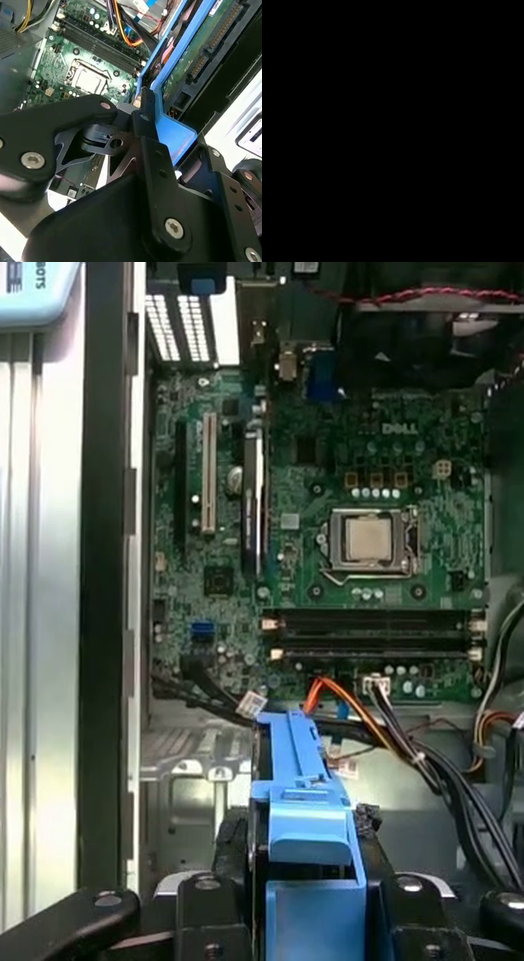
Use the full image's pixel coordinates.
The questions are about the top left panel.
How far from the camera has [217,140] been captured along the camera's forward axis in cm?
48.9

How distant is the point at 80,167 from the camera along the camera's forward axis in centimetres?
43.3

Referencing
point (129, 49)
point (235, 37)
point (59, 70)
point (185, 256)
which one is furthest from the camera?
point (59, 70)

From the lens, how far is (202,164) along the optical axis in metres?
0.120

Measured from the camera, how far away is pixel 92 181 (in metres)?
0.424

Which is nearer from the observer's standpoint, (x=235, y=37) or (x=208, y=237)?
(x=208, y=237)

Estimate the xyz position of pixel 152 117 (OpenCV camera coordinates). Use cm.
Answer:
(1.2, -0.7, 12.7)

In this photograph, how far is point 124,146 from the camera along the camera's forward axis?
113 mm

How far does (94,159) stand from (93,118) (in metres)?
0.371

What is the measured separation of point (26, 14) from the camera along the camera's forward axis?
354 mm

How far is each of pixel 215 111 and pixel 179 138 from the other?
28 millimetres

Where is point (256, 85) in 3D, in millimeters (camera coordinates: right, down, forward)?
(232, -84, 419)

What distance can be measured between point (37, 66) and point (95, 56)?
0.106m

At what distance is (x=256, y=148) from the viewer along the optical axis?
0.473 meters

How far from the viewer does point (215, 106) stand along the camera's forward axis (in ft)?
0.449

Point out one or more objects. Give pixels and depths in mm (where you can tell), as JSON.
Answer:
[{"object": "motherboard", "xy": [79, 62], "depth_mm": 406}, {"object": "blue bracket", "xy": [172, 132], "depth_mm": 132}, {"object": "disk", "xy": [201, 44]}]

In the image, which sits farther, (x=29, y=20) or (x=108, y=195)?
(x=29, y=20)
